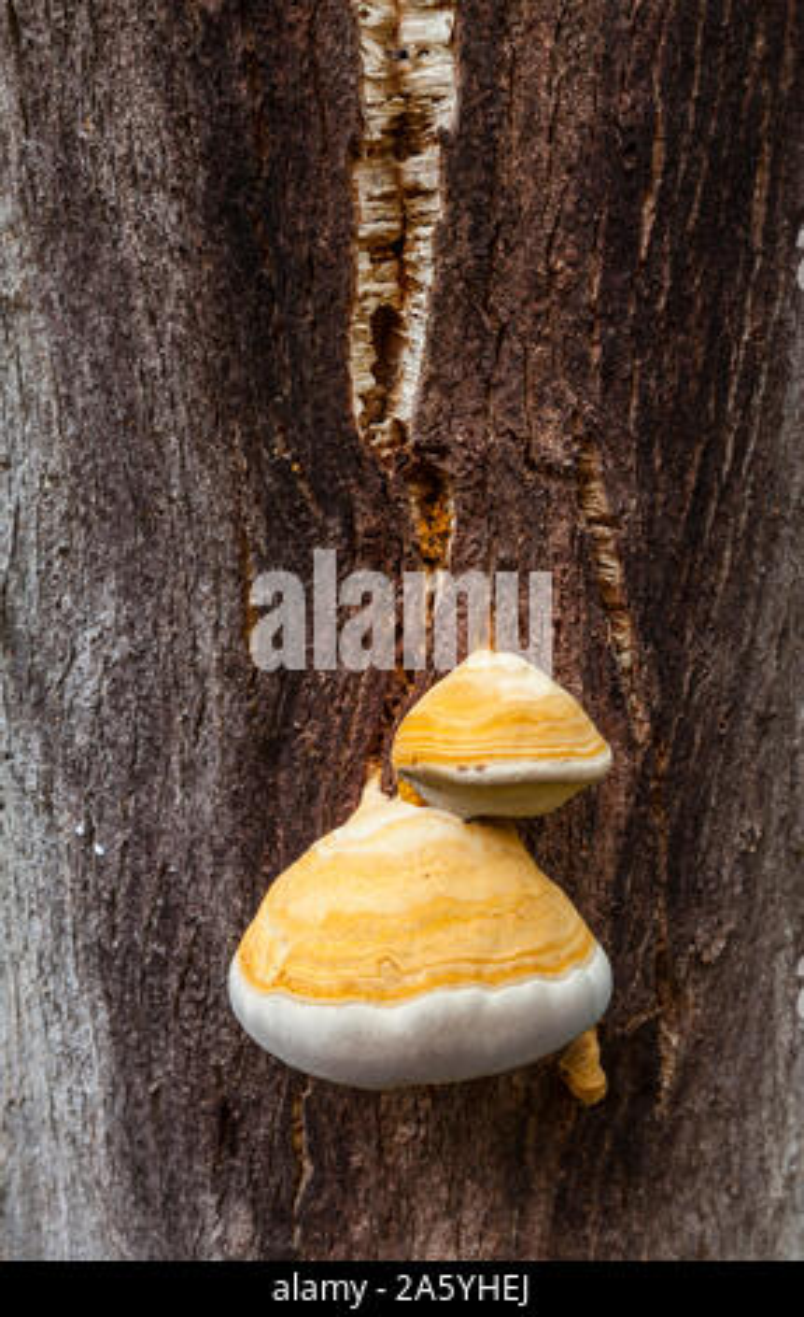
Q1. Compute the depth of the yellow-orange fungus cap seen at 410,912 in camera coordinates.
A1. From the lens, the yellow-orange fungus cap seen at 410,912 is about 49.1 cm away.

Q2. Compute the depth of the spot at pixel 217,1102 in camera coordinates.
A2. From the lens, the spot at pixel 217,1102 is about 63.5 cm away.

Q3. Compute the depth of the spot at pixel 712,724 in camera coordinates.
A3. From the lens, the spot at pixel 712,724 is about 62.2 cm away.

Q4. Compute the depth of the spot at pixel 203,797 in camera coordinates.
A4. From the lens, the spot at pixel 203,797 is about 61.8 cm away.

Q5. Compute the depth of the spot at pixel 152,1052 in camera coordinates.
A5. From the lens, the spot at pixel 152,1052 is about 64.4 cm away.

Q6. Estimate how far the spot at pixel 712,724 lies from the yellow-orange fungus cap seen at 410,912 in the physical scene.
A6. From the yellow-orange fungus cap seen at 410,912 to the spot at pixel 712,724 it is 21.0 cm.

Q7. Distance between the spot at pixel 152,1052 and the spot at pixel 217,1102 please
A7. The distance from the spot at pixel 152,1052 to the spot at pixel 217,1102 is 4.2 cm.

